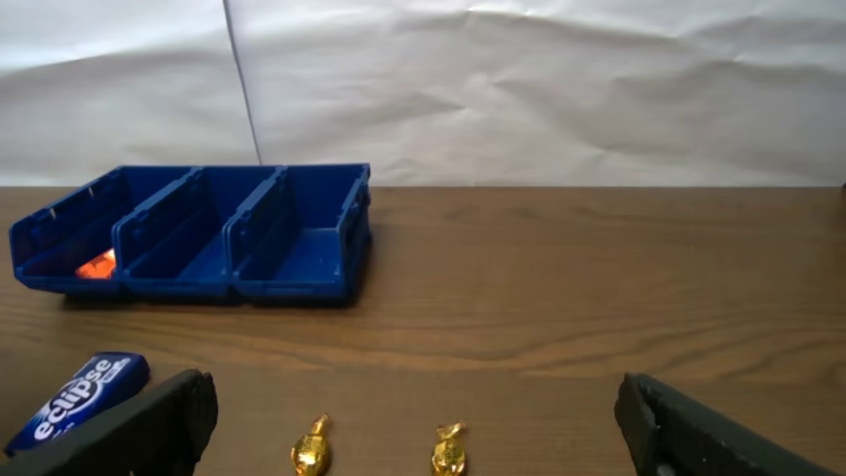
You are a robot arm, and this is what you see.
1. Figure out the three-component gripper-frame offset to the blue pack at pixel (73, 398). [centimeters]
You'd move 22.8 centimetres to the left, 14.8 centimetres down and 12.0 centimetres forward.
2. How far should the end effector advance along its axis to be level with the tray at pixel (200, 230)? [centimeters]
34.4 centimetres or so.
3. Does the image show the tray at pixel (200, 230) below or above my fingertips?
In the image, the tray at pixel (200, 230) is above the fingertips.
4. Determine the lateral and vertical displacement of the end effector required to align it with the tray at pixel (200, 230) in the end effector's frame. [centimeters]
To center the tray at pixel (200, 230) on the tool axis, the gripper moves 24.9 centimetres to the left and 13.9 centimetres down.
